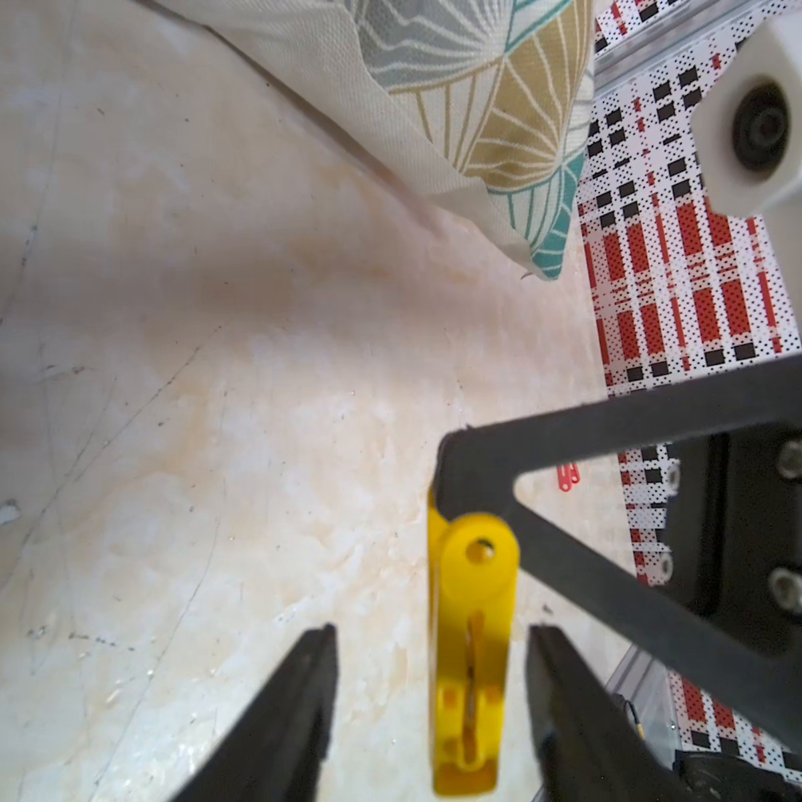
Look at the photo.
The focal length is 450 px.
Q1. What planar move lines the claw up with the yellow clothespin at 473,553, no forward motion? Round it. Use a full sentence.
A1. To center the yellow clothespin at 473,553 on the tool axis, the gripper moves 1 centimeter right and 3 centimeters up.

